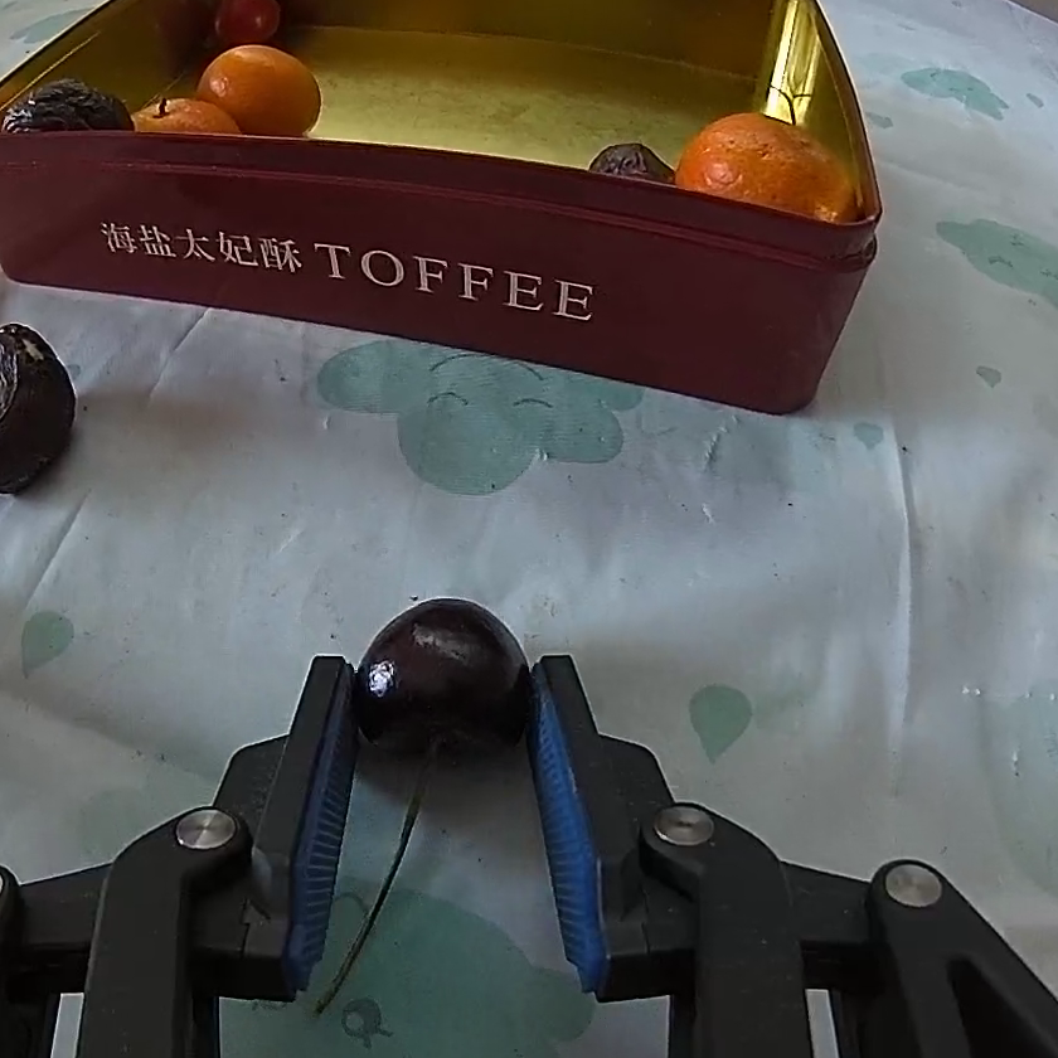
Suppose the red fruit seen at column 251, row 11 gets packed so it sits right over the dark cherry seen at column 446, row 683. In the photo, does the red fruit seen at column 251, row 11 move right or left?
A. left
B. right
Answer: B.
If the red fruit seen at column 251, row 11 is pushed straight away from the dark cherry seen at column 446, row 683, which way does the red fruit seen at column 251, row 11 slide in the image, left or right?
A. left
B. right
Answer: A.
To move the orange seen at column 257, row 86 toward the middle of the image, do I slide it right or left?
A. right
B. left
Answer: A.
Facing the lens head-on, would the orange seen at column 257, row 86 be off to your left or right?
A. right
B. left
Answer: A.
